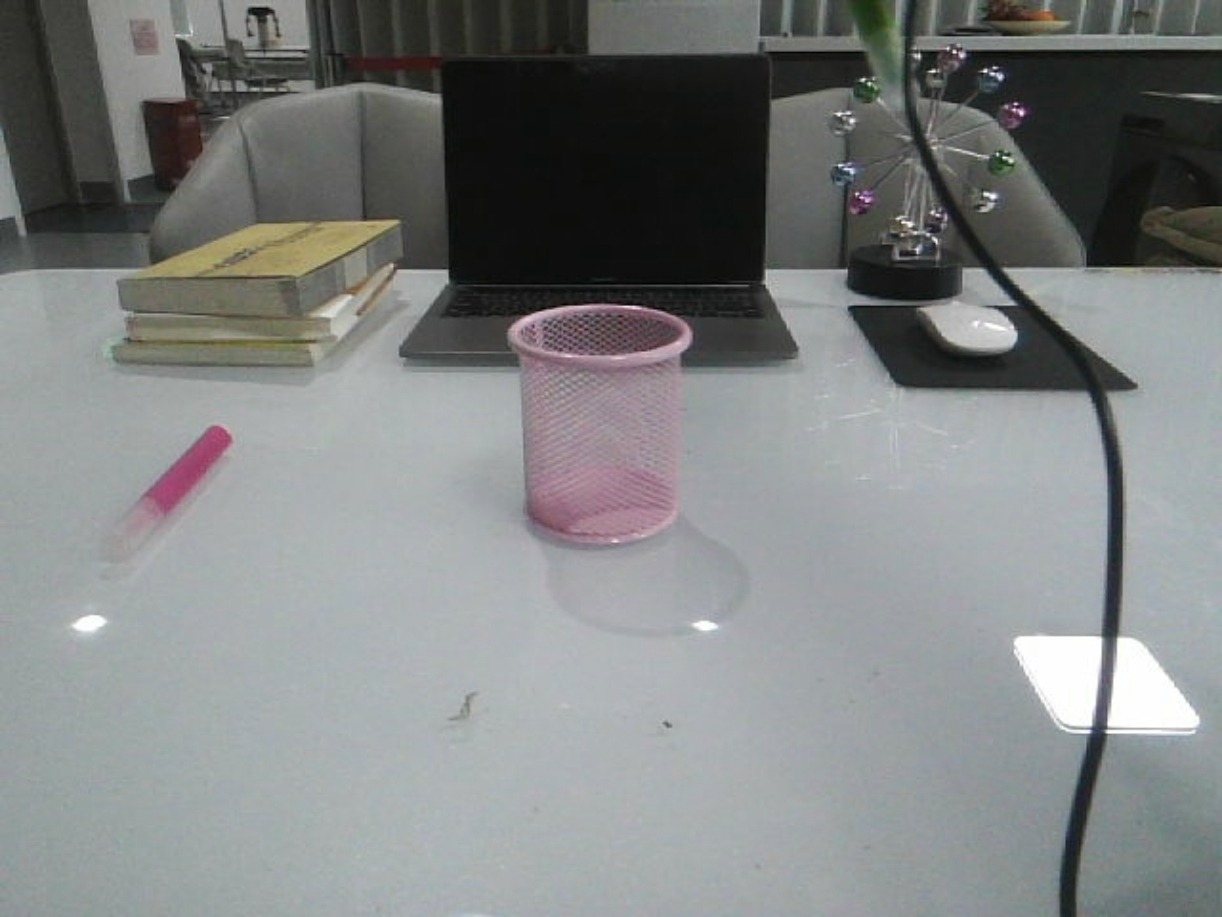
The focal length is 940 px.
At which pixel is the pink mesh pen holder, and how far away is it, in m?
(600, 383), 0.428 m
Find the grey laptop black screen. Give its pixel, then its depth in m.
(621, 178), 0.874 m
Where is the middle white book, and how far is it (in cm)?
(329, 319), 71.3 cm
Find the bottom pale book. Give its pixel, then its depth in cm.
(306, 354), 70.5 cm
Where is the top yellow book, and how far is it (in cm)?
(262, 274), 69.8 cm
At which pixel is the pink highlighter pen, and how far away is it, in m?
(209, 447), 0.542 m
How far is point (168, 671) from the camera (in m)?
0.377
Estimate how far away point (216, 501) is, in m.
0.518
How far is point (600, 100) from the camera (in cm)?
86.1
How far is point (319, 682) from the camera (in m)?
0.373
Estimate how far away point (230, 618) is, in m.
0.413
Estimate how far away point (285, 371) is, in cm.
70.5
